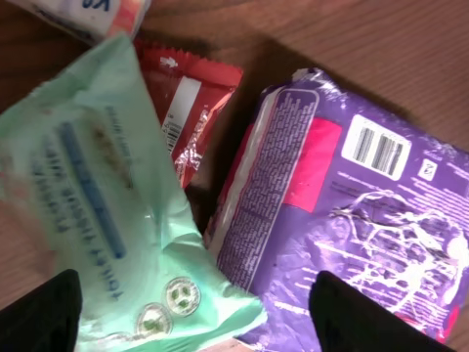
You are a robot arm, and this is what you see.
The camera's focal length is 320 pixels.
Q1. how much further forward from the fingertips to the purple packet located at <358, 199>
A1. 1.6 in

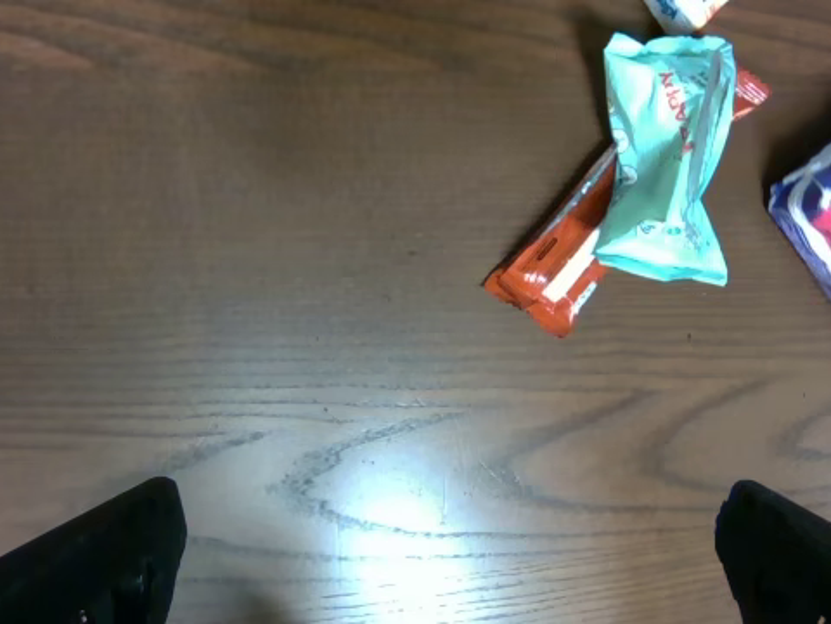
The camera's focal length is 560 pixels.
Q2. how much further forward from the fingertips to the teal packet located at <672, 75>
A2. 8.3 in

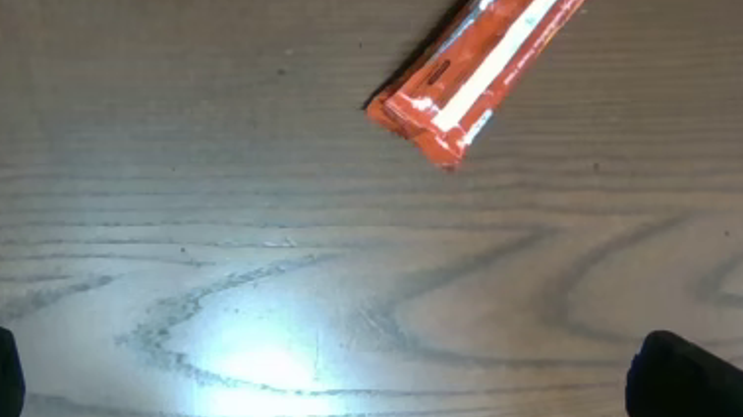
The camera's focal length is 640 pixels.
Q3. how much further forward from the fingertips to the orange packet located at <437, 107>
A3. 8.0 in

